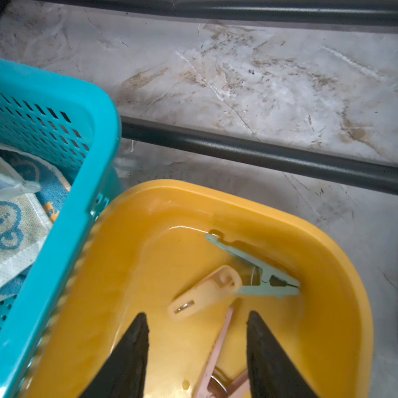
Camera distance of the tray located at x=342, y=275 in mm? No need to be exact. Digits only.
=> 123
distance left right from fingers to the basket located at x=97, y=137 in mm? No need to be exact.
=> left by 52
What's the horizontal offset of the tray located at x=342, y=275 from the tool tip in this view in mm? No need to be exact.
=> right by 79
Measured only along the gripper's pointing direction, how far away from the fingertips is the basket located at x=97, y=137 in mm? No need to be exact. Digits only.
=> 52
